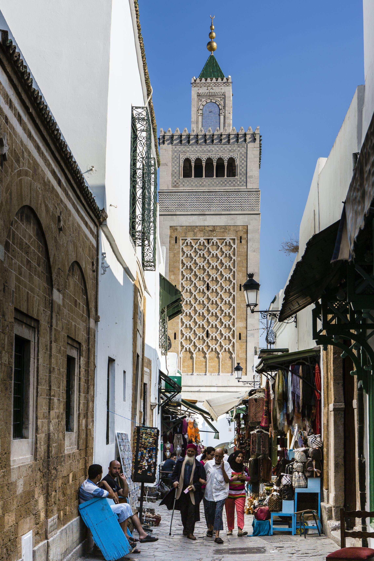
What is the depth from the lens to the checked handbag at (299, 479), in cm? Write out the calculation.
Edge pixels: (299, 472), (299, 488)
Actual size across the line of sight ≈ 22.9 cm
Size in pixels = 488 - 472 = 16 px
Focal length ≈ 660 px
Depth = focal length × actual size / size in pixels = 660 × 22.9 / 16 = 944.6 cm
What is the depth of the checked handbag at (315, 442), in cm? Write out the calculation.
Edge pixels: (307, 441), (322, 441)
Actual size across the line of sight ≈ 22.4 cm
Size in pixels = 322 - 307 = 15 px
Depth = focal length × actual size / size in pixels = 660 × 22.4 / 15 = 985.6 cm
